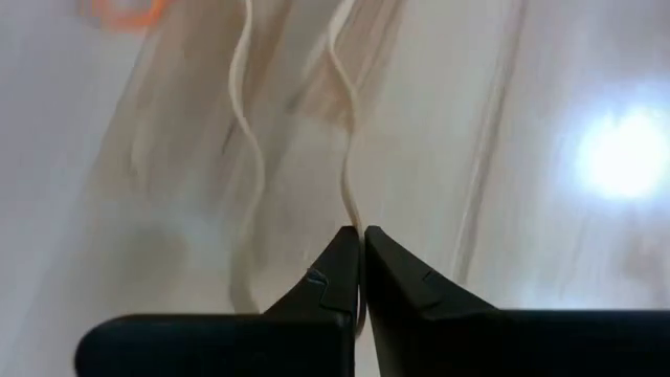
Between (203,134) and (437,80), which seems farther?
(437,80)

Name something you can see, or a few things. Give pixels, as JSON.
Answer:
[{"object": "tan band", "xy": [345, 157]}]

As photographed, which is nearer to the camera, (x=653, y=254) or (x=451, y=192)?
(x=451, y=192)

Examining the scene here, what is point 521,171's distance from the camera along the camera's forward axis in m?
0.150

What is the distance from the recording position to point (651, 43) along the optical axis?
174 mm

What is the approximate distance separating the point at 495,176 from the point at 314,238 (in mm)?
84

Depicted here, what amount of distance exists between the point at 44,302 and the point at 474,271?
0.154 m

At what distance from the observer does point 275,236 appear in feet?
0.405

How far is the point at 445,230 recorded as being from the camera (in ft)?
0.457

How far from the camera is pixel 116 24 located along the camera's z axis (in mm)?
116

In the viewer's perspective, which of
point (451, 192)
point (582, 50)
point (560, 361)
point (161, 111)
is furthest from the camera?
point (582, 50)

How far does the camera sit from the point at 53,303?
106mm

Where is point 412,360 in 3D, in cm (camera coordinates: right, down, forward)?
(1.5, 3.2, 6.2)

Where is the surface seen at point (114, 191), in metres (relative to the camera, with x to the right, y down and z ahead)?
(-0.073, 0.001, 0.112)

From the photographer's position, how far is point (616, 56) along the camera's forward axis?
16.8 centimetres

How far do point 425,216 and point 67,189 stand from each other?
0.128 meters

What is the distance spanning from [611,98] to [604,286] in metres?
0.091

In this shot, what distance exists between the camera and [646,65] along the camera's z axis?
0.565 feet
